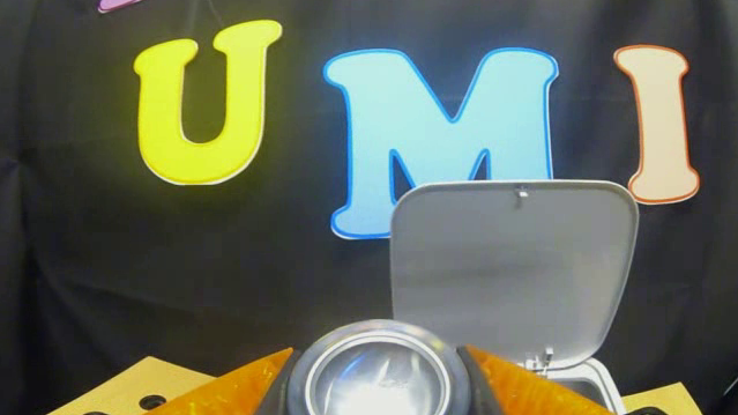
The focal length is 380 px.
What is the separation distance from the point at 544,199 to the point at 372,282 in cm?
33.7

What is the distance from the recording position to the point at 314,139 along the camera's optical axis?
1.631ft

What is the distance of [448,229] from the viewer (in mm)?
250

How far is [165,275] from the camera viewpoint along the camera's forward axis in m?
0.567

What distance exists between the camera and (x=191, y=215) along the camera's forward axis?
21.19 inches

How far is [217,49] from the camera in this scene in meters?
0.485

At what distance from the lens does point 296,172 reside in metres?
0.507

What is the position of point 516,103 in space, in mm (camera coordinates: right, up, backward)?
(202, 161, -459)

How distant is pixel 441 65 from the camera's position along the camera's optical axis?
1.523 feet

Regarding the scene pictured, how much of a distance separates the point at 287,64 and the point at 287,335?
473 millimetres

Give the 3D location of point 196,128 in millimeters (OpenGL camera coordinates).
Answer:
(-264, 133, -509)

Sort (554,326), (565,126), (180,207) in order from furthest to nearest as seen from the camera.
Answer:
(180,207) → (565,126) → (554,326)

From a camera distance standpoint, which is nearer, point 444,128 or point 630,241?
point 630,241

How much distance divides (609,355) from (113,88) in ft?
3.407

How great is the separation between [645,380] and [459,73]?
74.6 centimetres

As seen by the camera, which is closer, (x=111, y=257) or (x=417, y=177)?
(x=417, y=177)

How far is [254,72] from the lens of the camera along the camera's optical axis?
48.5 cm

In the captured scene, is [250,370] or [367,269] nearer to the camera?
[250,370]

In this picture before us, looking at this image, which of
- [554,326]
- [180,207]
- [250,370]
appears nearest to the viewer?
[250,370]

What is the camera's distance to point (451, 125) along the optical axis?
0.472m

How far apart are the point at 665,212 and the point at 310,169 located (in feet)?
1.864

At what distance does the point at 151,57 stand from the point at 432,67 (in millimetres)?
455

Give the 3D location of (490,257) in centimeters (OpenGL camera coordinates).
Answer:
(8.6, -4.1, -25.2)
